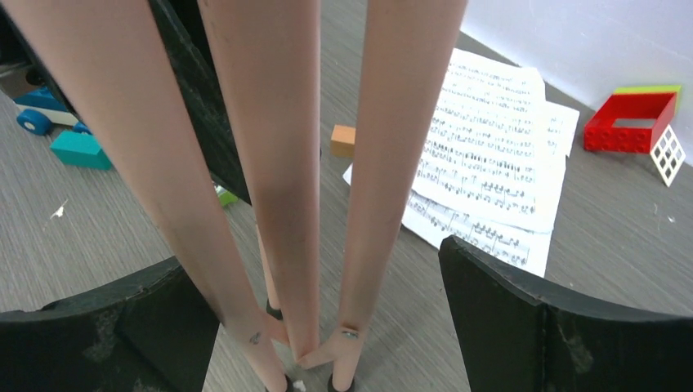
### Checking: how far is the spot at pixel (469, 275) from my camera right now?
about 116mm

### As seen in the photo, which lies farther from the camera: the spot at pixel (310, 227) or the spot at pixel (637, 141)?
the spot at pixel (637, 141)

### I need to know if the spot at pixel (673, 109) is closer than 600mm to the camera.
yes

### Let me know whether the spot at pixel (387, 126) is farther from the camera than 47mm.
yes

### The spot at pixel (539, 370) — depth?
about 76mm

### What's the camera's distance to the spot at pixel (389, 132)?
about 64mm

